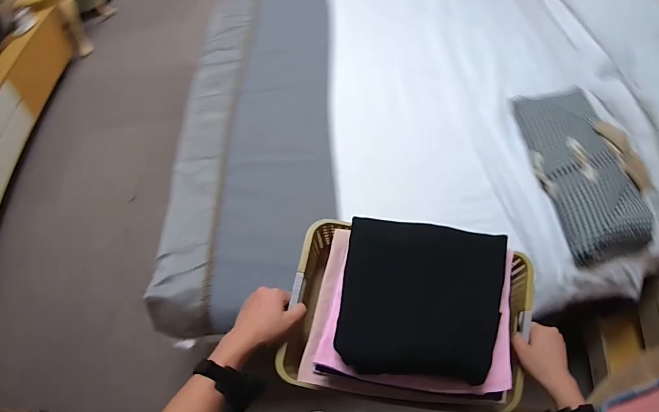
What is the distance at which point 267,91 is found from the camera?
1.298m

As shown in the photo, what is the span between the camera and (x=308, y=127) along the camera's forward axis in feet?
4.014

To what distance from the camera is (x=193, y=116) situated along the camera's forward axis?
1298mm

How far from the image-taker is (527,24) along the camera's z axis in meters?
1.546

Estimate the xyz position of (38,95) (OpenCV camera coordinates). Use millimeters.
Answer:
(-1847, -651, 2003)

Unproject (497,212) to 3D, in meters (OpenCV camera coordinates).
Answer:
(0.459, 0.025, 1.045)

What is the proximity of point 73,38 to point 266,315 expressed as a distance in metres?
2.885

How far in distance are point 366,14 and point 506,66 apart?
2.059 ft

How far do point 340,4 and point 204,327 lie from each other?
1.389 meters

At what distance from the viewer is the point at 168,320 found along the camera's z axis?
3.126 feet

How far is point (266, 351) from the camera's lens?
1.741 feet

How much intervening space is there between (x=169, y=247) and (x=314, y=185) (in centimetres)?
43.6

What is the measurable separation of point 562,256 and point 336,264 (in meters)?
0.747

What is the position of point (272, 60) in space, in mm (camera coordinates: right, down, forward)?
(-205, -521, 1378)

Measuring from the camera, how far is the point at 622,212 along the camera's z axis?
905mm

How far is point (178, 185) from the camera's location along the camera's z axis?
112.3 centimetres

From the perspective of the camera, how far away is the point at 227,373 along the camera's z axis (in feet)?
1.534

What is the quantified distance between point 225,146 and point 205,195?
0.596 ft
